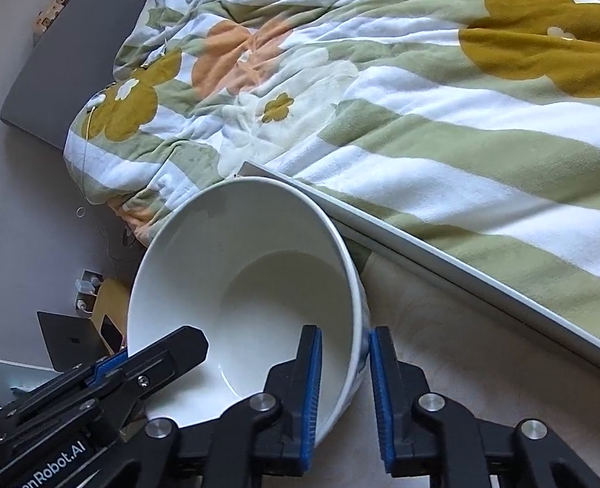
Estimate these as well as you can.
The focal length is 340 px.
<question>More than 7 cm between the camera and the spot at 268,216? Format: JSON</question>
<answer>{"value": true}</answer>
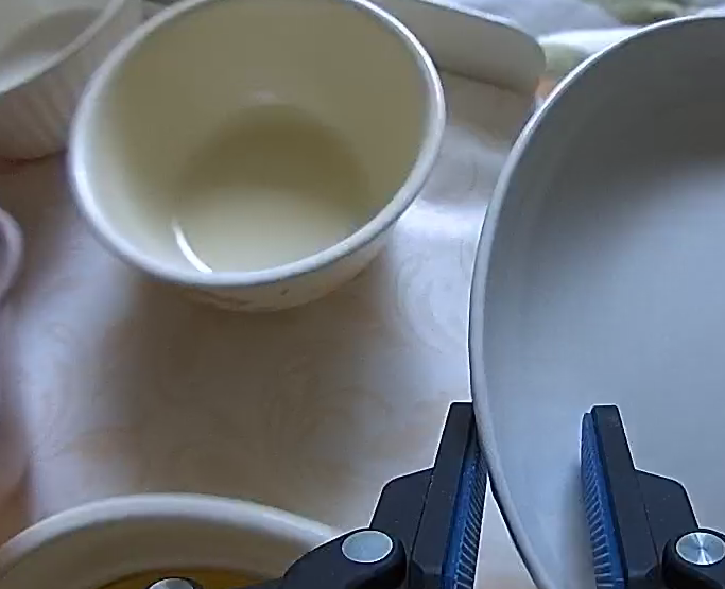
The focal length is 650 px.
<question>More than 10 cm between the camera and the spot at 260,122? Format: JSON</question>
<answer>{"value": true}</answer>
